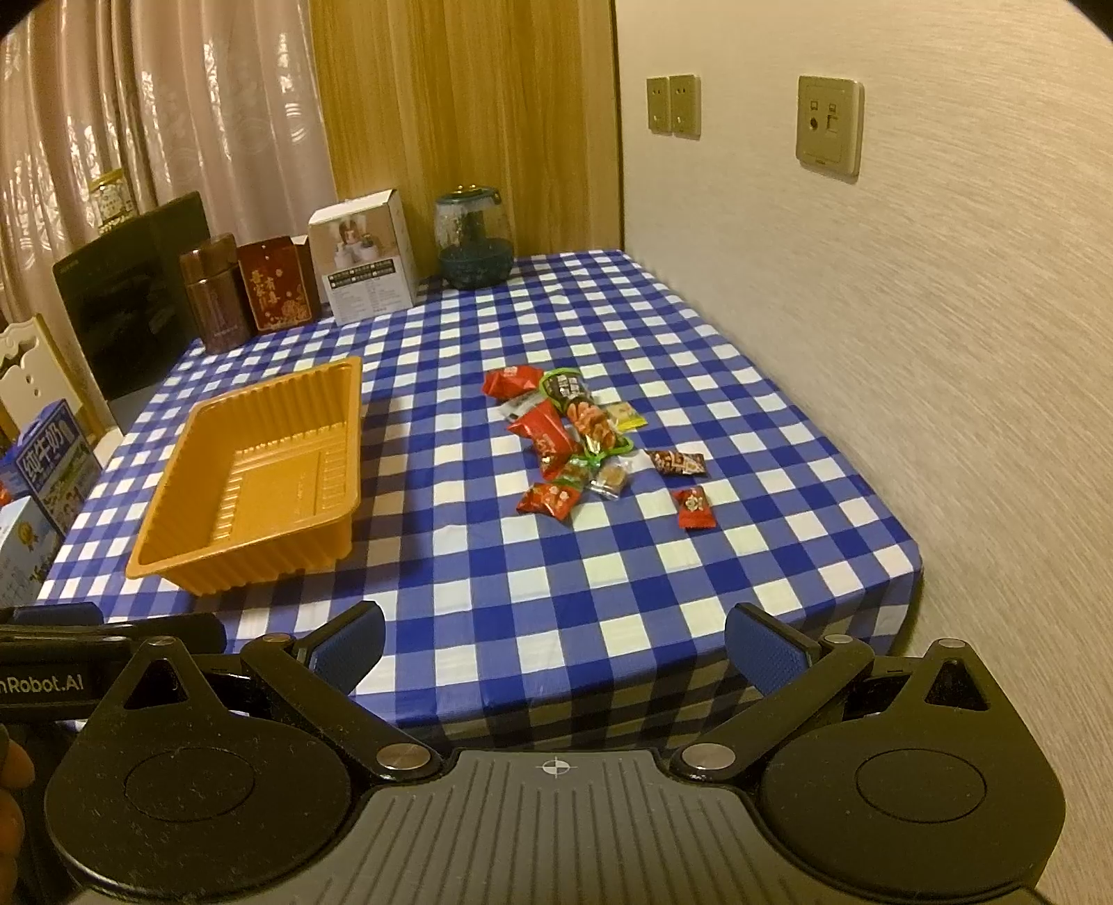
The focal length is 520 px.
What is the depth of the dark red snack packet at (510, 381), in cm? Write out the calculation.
Actual size ≈ 6.9 cm
Endpoints: (482, 390), (543, 372)
Size in pixels = √((543 - 482)² + (390 - 372)²) = 64 px
Distance = focal length · actual size / size in pixels = 520 · 6.9 / 64 = 56.1 cm
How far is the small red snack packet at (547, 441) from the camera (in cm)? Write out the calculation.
Actual size ≈ 5.6 cm
Endpoints: (527, 413), (564, 463)
Size in pixels = √((564 - 527)² + (463 - 413)²) = 62 px
Distance = focal length · actual size / size in pixels = 520 · 5.6 / 62 = 47.0 cm
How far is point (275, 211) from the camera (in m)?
1.422
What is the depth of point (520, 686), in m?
0.301
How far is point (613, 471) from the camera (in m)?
0.432
